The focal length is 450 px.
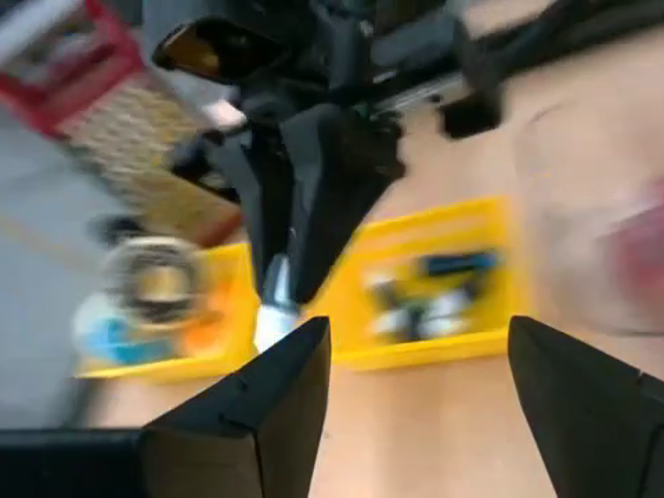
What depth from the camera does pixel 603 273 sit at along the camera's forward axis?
0.302 meters

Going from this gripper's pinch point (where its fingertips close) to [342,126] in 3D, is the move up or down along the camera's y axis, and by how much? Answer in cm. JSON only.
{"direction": "up", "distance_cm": 6.8}

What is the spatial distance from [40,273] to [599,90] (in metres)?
2.768

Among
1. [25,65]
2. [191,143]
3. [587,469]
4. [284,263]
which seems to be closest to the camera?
[587,469]

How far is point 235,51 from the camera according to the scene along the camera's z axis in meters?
0.191

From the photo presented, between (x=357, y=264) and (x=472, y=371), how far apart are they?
0.127 m

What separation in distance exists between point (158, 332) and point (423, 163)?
30.1cm

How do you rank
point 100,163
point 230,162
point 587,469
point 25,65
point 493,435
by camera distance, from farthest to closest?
point 100,163
point 25,65
point 493,435
point 230,162
point 587,469

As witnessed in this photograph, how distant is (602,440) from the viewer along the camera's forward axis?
65mm

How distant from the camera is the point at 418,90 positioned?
0.560 feet

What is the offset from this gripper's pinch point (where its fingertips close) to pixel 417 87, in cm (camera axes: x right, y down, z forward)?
(1.2, -8.2, 6.3)

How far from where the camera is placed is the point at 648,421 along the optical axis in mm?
56

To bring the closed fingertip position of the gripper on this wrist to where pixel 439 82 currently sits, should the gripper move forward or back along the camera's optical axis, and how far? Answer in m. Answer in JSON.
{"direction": "forward", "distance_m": 0.057}

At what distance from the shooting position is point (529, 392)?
0.299 feet

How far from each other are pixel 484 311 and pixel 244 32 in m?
0.249

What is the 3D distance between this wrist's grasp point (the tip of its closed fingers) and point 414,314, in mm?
246

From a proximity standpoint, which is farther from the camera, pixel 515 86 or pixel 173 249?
pixel 515 86

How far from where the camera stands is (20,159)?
3.707 metres

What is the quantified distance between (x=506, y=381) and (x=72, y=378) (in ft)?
6.522

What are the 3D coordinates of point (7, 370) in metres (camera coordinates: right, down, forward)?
(-1.426, 0.536, 2.111)

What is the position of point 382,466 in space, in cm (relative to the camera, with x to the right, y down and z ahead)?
(3.5, 15.0, 30.3)

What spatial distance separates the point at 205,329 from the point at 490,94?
333mm

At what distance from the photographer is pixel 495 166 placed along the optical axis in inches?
16.14

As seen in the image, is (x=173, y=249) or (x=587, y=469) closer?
(x=587, y=469)

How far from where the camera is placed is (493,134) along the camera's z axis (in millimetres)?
433

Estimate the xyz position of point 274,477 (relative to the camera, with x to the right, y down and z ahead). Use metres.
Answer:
(-0.008, 0.034, 0.068)

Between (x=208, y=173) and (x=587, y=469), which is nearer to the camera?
(x=587, y=469)
